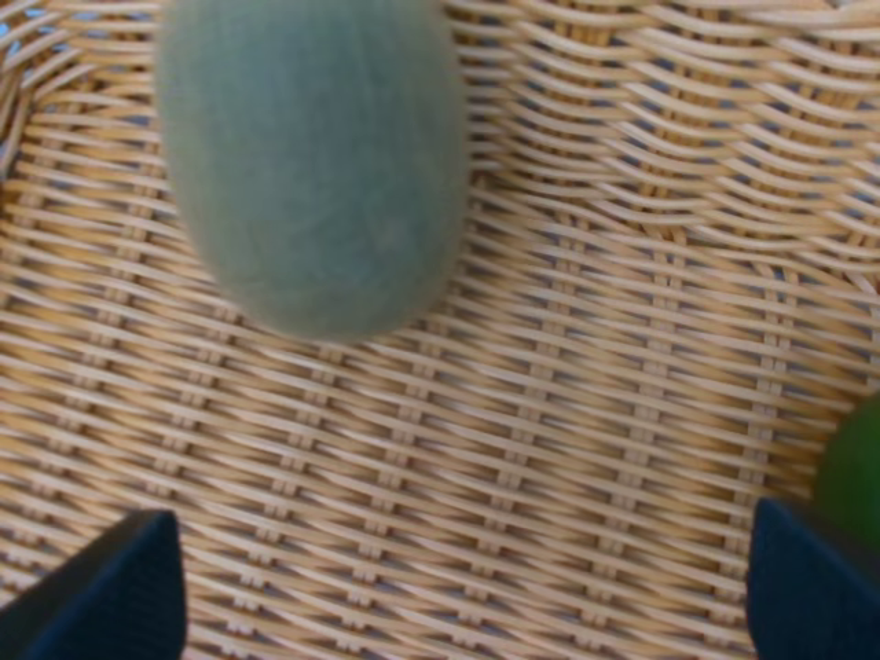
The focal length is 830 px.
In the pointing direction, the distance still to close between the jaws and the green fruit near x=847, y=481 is 4.9 cm.
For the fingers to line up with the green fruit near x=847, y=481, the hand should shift 8.0 cm right.
